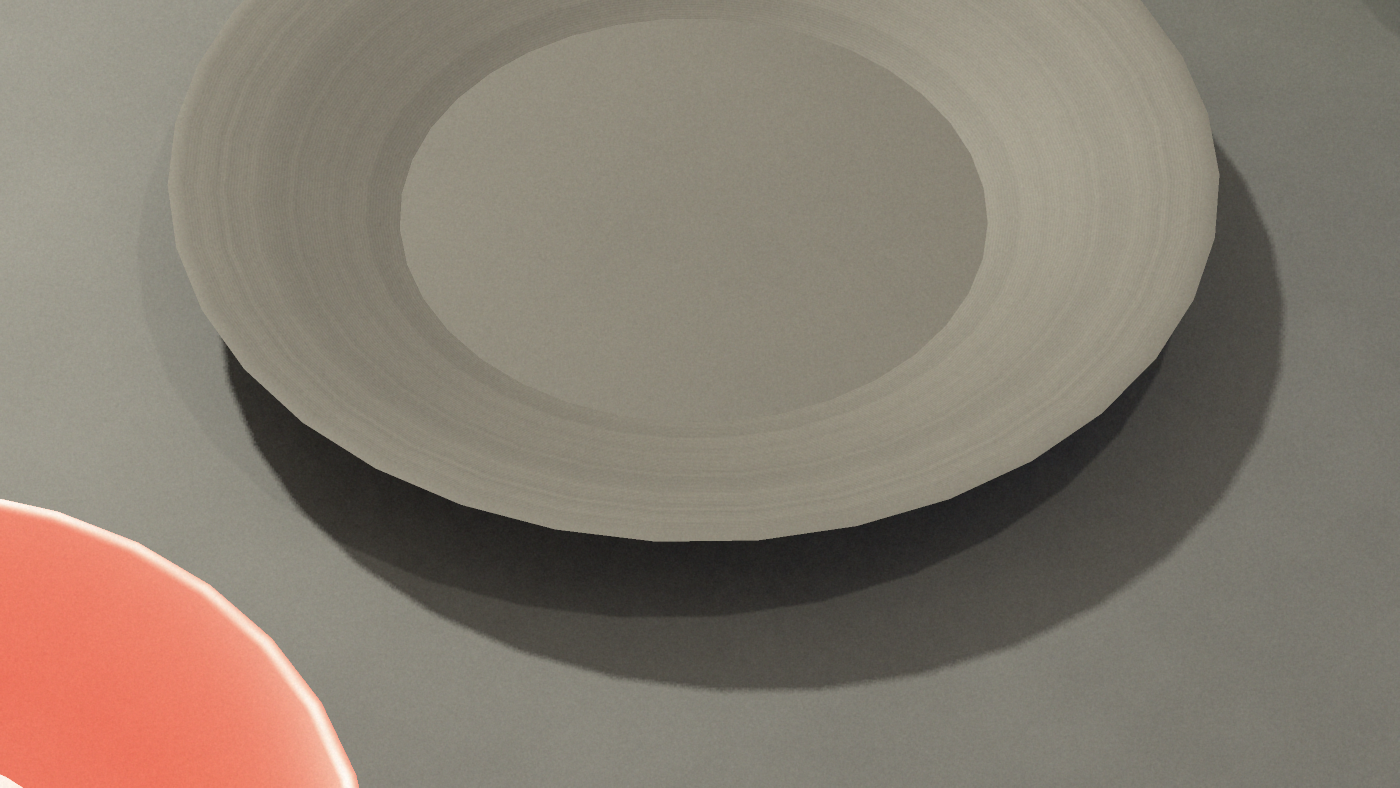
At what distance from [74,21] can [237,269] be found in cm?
10.5

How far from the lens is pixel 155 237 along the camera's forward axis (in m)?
0.690

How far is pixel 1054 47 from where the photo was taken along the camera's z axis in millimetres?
711

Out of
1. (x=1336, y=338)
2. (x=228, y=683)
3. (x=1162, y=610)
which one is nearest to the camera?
(x=228, y=683)

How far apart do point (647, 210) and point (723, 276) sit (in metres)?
0.024

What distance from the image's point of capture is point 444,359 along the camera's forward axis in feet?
2.157

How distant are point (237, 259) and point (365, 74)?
2.56 inches

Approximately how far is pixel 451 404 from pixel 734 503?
60mm

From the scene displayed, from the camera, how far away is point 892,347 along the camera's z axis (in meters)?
0.664

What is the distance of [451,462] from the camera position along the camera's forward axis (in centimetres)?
62.5

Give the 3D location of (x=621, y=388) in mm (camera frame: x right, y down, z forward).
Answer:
(-15, -1, 656)

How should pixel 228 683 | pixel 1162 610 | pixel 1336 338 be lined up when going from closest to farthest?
pixel 228 683 < pixel 1162 610 < pixel 1336 338

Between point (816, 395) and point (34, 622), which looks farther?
point (816, 395)

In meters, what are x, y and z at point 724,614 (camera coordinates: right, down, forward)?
(0.004, 0.040, 0.623)

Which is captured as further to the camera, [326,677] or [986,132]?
[986,132]

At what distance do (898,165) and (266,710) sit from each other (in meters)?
0.193

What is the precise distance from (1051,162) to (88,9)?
209mm

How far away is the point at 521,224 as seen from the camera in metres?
0.687

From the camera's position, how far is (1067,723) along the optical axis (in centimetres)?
60.7

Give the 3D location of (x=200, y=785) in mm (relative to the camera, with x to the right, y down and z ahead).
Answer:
(-84, 66, 579)

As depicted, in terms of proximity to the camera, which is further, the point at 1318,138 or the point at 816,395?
the point at 1318,138

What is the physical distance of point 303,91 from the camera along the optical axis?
70.0cm

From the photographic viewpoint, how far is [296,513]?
2.097 ft
